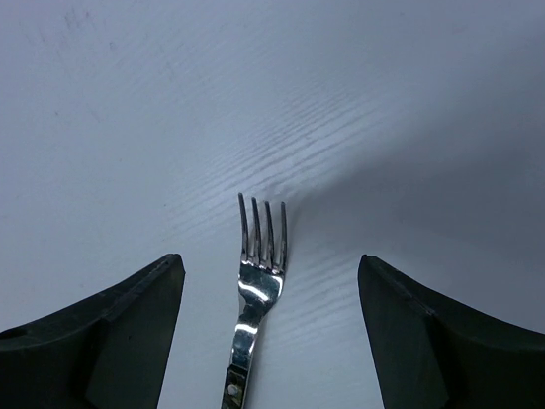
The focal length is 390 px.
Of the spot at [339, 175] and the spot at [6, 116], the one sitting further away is the spot at [6, 116].
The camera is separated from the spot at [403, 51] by 15.5 cm.
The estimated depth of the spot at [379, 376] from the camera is 11.9 cm.
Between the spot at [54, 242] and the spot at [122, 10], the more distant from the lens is the spot at [54, 242].
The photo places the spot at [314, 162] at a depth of 17.6 cm.
